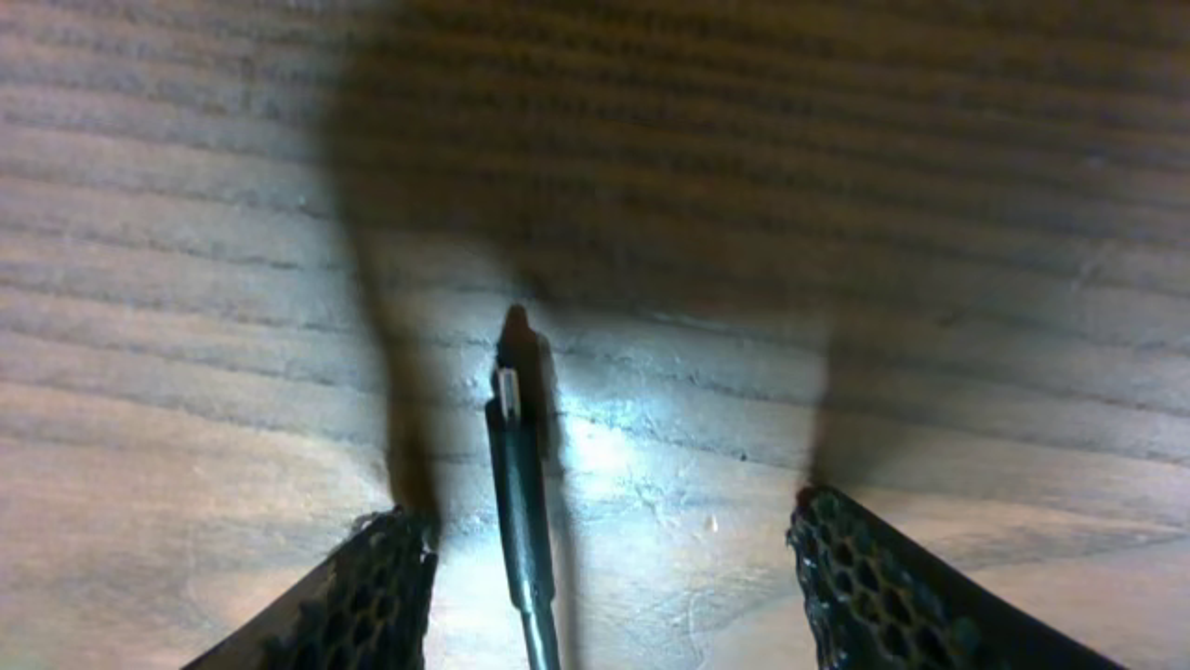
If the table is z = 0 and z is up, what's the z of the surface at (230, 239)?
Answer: 0.0 cm
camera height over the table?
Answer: 6.6 cm
